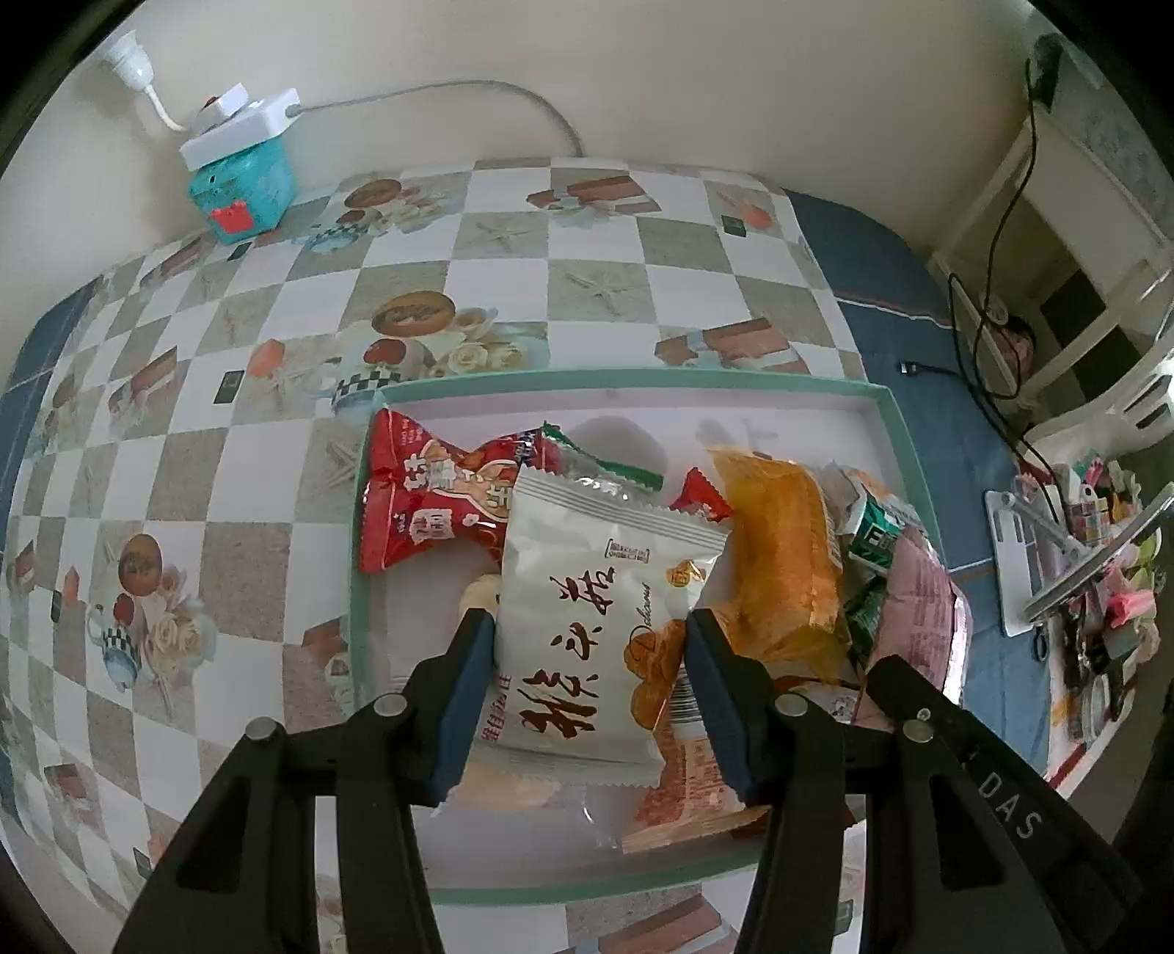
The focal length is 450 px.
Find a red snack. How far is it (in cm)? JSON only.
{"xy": [698, 494], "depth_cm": 20.2}
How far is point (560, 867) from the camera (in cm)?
15.4
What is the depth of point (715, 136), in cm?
30.4
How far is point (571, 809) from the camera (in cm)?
16.4
